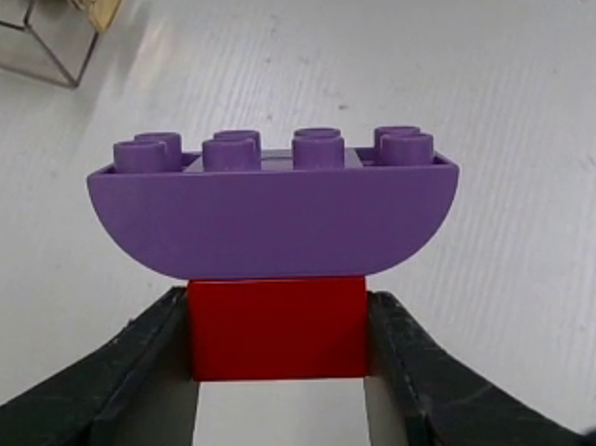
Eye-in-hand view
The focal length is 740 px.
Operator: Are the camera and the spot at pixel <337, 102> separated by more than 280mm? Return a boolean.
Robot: True
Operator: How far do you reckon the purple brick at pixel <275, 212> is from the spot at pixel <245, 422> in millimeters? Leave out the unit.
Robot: 214
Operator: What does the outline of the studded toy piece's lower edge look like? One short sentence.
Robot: It has rounded lower corners that curve in to a flat bottom, a bit like a boat hull.
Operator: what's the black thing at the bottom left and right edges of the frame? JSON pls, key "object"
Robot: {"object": "gripper fingers"}
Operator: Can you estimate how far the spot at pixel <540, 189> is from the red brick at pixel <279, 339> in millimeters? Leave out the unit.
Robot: 241
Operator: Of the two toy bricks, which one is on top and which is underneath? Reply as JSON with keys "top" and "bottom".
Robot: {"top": "purple brick", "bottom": "red brick"}
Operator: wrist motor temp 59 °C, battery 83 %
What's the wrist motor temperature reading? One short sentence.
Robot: The wrist motor is at 59 °C.
